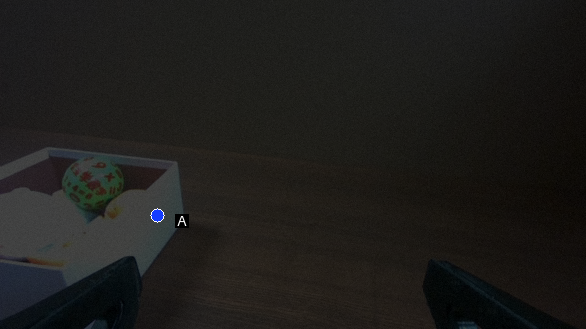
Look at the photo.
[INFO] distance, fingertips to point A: 29.5 cm.
